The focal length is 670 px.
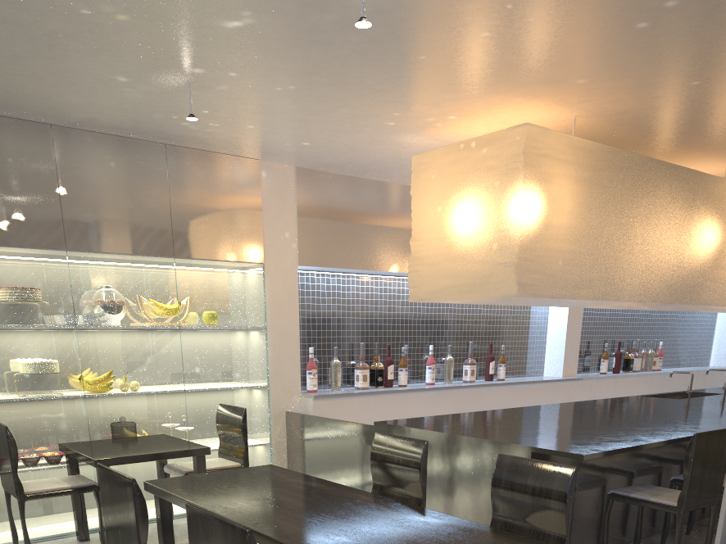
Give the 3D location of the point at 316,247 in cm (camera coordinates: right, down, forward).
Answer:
(-18, -8, 284)

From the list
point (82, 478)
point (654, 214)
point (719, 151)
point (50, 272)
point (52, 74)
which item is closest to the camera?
point (52, 74)

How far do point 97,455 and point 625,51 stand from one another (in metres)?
1.62

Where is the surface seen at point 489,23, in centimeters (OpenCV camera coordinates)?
(25, -44, 162)

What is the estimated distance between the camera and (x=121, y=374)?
7.55 feet

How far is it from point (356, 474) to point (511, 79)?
121 cm

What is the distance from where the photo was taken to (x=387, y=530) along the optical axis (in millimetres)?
1131

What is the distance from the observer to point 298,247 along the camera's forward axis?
9.14 feet

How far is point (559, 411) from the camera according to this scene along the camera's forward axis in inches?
101

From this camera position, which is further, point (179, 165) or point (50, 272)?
point (179, 165)

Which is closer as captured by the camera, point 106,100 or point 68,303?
point 106,100

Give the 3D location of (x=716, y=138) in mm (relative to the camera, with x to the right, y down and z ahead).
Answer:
(1099, -375, 2452)

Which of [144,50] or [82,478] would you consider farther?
[82,478]

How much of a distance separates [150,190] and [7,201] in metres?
0.44

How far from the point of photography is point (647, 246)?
2.40 meters

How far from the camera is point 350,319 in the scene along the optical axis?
3079 mm

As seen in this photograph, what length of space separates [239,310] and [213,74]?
909mm

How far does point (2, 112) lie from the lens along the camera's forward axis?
85.5 inches

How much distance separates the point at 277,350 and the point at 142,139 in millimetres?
791

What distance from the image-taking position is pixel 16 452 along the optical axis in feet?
6.01

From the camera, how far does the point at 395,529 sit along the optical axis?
1.14 m

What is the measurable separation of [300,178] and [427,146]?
52 cm

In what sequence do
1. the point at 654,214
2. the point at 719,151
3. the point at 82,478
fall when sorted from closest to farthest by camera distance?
the point at 82,478 < the point at 654,214 < the point at 719,151
